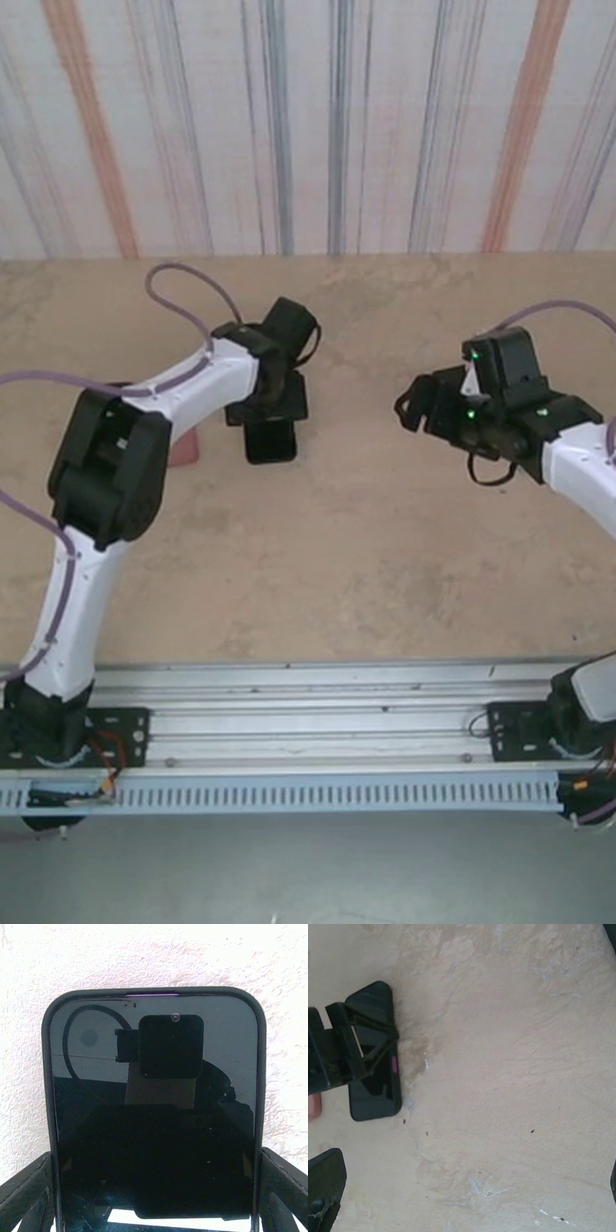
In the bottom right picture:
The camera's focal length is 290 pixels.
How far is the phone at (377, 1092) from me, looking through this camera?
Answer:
Along the camera's viewing axis, the phone at (377, 1092) is 31.6 centimetres out.
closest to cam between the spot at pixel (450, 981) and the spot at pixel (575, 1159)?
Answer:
Of the two, the spot at pixel (450, 981) and the spot at pixel (575, 1159), the one nearest the camera is the spot at pixel (575, 1159).
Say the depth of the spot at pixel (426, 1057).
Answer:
Looking through the camera, the spot at pixel (426, 1057) is about 29.0 centimetres away.
